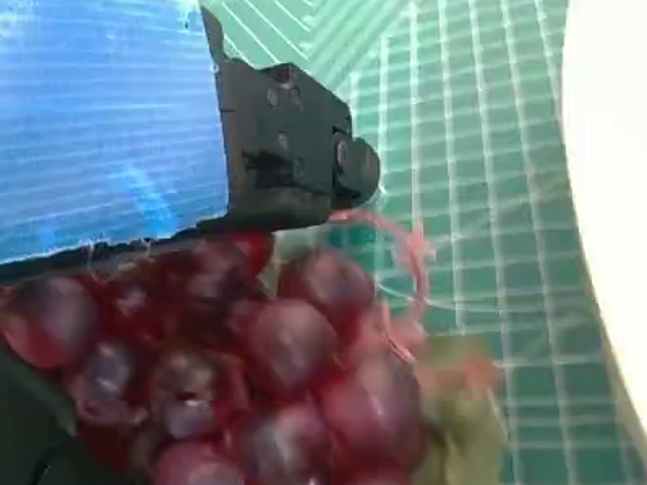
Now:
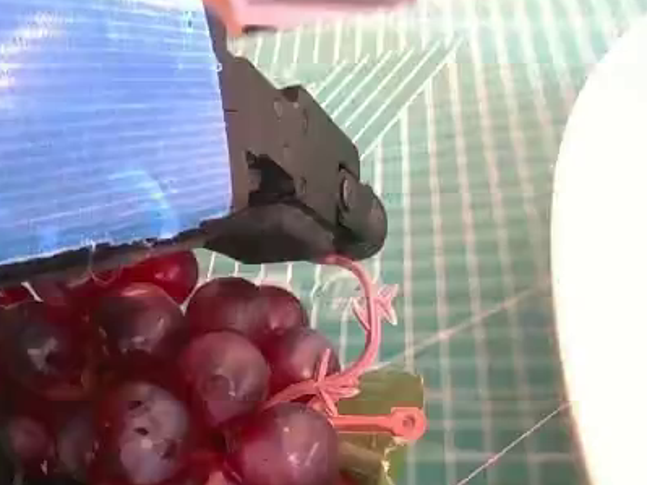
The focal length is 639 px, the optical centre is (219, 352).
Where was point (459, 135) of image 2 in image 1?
[471, 25]
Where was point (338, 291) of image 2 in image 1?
hidden
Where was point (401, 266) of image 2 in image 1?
[408, 171]
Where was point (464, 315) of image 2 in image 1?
[479, 213]
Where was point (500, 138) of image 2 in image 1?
[519, 22]
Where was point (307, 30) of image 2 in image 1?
out of view
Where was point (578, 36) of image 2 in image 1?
out of view
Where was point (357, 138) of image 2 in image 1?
[360, 42]
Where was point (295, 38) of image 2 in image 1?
out of view
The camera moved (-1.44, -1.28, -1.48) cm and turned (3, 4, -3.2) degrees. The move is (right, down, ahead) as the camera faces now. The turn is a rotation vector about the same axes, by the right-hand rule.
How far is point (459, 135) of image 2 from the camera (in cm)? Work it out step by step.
Same point in image 1: (471, 25)
Lens distortion: small
Corrected for the turn = (471, 25) rotated by (-3, -4, 3.2) degrees = (431, 86)
Shift in y = 86 - 135 = -49 px
Pixels from centre = 86 - 352 = -266 px
Depth = (focal length · move down - pixels from centre · move ahead) / shift = (639 · (-1.28) - (-266) · (-1.48)) / (-49) = (-817.92 - 393.68) / (-49) = -1211.6 / (-49) = 24.7 cm
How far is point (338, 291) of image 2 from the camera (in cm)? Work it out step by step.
Same point in image 1: hidden, so can't triangulate
Depth by eye ≈ 20.7 cm
